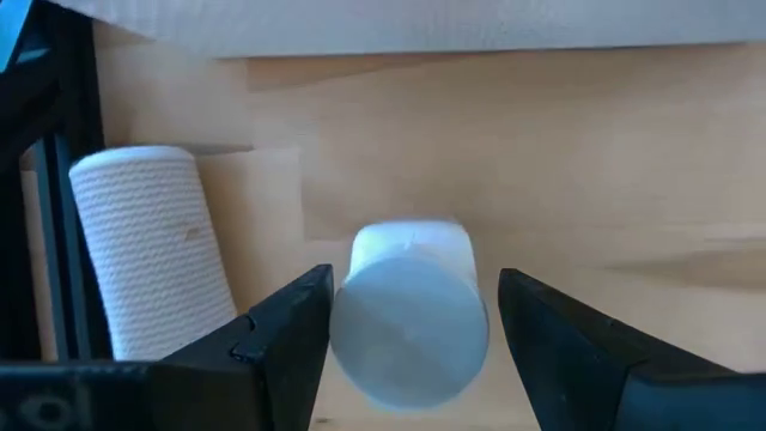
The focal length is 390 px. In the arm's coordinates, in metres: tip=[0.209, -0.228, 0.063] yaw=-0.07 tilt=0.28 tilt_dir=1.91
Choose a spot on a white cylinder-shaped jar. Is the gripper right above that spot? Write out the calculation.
White cylinder-shaped jar: pixel (408, 317)
Where the gripper would land: (421, 286)
Offset right in the picture ≈ -0.003 m
Offset up in the picture ≈ -0.003 m
Picture right, in the arm's axes = (cos(yaw), sin(yaw)) = (cos(-0.07), sin(-0.07)) = (0.998, -0.070)
Picture up, in the arm's axes = (-sin(yaw), cos(yaw)) = (0.070, 0.998)
Move = offset right · picture right + offset up · picture up = -0.003 · (0.998, -0.070) + (-0.003) · (0.070, 0.998) = (-0.003, -0.003) m
New position = tip + move = (0.209, -0.228) + (-0.003, -0.003) = (0.206, -0.231) m
Length of the move = √((-0.003)² + (-0.003)²) = 0.004 m
Lined up (within 0.02 m)? 0.004 < 0.02, so yes
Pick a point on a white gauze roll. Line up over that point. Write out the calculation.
White gauze roll: pixel (151, 244)
Where the gripper would land: (421, 286)
Offset right in the picture ≈ -0.108 m
Offset up in the picture ≈ 0.005 m
Picture right, in the arm's axes = (cos(yaw), sin(yaw)) = (cos(-0.07), sin(-0.07)) = (0.998, -0.070)
Picture up, in the arm's axes = (-sin(yaw), cos(yaw)) = (0.070, 0.998)
Move = offset right · picture right + offset up · picture up = -0.108 · (0.998, -0.070) + 0.005 · (0.070, 0.998) = (-0.107, 0.013) m
New position = tip + move = (0.209, -0.228) + (-0.107, 0.013) = (0.102, -0.215) m
Length of the move = √((-0.107)² + 0.013²) = 0.108 m
Lined up before the move (within 0.02 m)? 0.108 ≥ 0.02, so no
